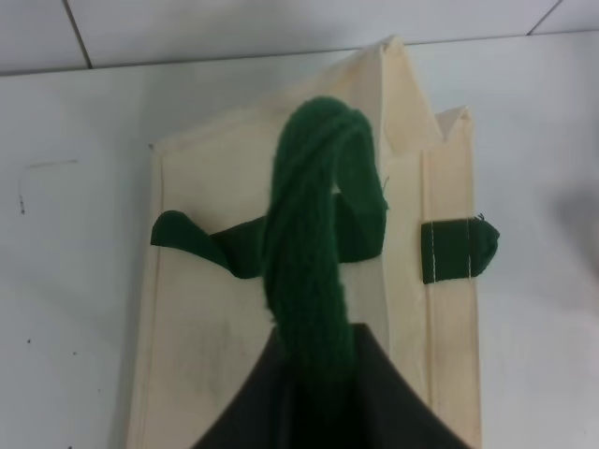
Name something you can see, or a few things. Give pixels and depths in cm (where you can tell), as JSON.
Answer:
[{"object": "handle", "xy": [314, 235]}, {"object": "bag", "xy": [207, 310], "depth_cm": 43.3}]

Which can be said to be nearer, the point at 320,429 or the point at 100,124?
the point at 320,429

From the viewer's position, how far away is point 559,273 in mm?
499

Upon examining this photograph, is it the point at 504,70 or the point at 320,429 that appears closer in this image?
the point at 320,429

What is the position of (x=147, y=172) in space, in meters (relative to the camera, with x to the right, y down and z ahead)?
(-0.127, -0.045, 0.460)

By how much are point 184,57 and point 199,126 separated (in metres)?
0.063

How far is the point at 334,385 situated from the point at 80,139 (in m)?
0.416

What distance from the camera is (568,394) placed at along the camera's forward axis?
480mm

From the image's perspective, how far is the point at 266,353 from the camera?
0.346 ft

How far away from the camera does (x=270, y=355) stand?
0.104 m

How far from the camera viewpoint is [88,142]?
0.458 meters

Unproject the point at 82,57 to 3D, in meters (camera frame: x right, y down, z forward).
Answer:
(-0.177, -0.136, 0.457)

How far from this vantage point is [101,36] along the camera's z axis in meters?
0.436

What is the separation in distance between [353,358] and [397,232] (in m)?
0.368

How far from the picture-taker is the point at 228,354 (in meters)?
0.429

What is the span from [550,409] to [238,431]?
464 mm

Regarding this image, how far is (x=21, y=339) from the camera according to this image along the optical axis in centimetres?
42.1

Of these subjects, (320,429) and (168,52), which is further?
(168,52)
